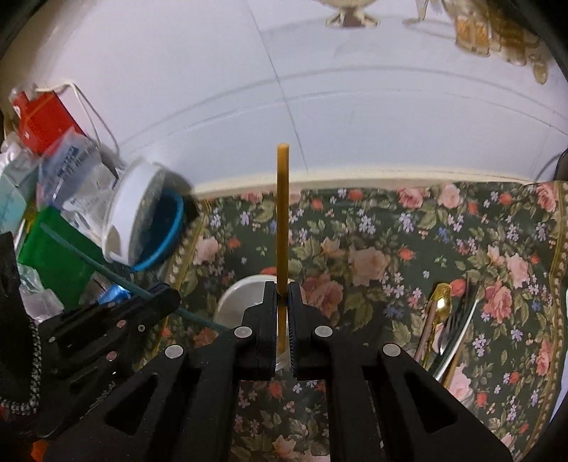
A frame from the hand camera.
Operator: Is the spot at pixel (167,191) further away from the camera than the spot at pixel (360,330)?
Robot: yes
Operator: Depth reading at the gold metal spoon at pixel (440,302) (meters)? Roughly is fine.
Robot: around 0.20 metres
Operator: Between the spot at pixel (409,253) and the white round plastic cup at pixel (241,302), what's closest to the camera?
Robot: the white round plastic cup at pixel (241,302)
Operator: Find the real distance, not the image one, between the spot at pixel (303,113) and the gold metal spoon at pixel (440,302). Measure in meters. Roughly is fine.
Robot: around 0.29 metres
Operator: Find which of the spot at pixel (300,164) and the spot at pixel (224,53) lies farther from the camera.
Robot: the spot at pixel (300,164)
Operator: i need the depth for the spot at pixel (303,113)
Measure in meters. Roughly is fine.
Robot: around 0.25 metres
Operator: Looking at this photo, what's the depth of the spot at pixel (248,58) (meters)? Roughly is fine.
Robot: around 0.19 metres
